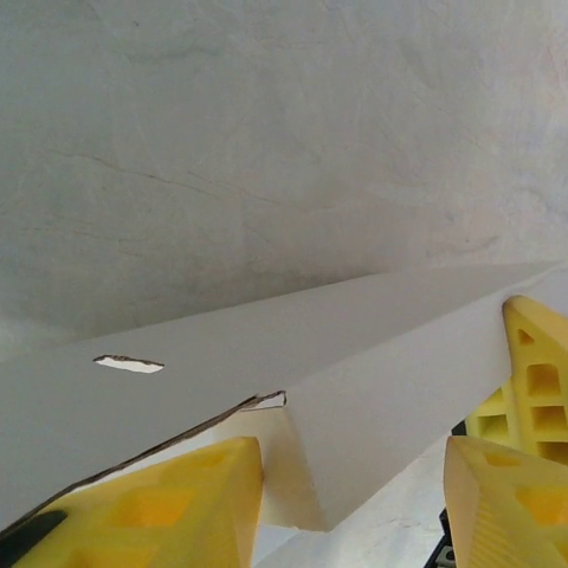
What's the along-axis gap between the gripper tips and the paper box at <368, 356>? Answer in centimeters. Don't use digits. Two centimetres
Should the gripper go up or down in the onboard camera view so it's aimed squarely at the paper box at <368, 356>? Up
